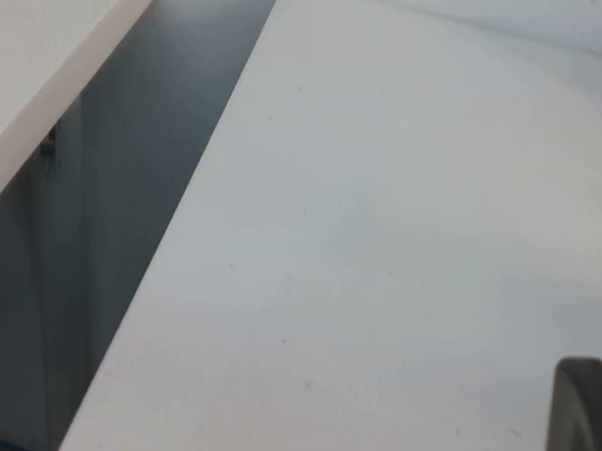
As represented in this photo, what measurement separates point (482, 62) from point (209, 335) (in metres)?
0.328

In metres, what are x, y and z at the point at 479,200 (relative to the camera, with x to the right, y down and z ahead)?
(0.094, -0.013, 0.401)

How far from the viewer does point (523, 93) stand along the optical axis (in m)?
0.506

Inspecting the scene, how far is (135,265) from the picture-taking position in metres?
0.769

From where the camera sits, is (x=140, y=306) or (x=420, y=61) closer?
(x=140, y=306)

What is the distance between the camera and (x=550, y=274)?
1.203ft

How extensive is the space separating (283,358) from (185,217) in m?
0.087

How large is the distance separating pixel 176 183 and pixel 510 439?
47.1 cm

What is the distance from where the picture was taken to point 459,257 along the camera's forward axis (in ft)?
1.185

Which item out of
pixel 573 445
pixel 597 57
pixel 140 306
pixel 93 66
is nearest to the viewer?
pixel 573 445

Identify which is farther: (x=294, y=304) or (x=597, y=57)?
(x=597, y=57)

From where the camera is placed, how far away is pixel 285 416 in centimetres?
27.1

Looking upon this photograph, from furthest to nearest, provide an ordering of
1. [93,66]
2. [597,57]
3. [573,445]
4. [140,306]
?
[597,57]
[93,66]
[140,306]
[573,445]

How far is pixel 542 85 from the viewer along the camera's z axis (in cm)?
52.3

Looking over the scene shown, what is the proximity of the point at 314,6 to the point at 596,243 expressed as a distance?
0.266 metres

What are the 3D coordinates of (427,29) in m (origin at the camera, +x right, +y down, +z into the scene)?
(0.092, -0.143, 0.552)

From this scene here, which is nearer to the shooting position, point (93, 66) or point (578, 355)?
point (578, 355)

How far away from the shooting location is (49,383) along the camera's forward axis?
2.441 feet

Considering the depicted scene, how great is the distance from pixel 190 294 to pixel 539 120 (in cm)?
28.2

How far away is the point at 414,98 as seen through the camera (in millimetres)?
471

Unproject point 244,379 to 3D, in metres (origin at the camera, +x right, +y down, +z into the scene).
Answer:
(-0.020, 0.056, 0.279)

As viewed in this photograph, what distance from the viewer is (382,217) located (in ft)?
1.223

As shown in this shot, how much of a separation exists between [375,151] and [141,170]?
33.4 cm
